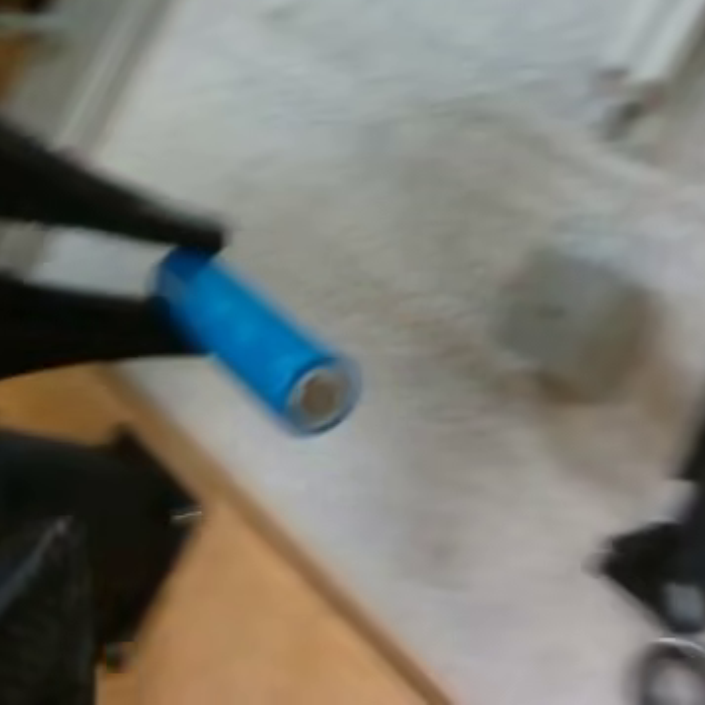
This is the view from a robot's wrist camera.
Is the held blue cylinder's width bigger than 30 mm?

no

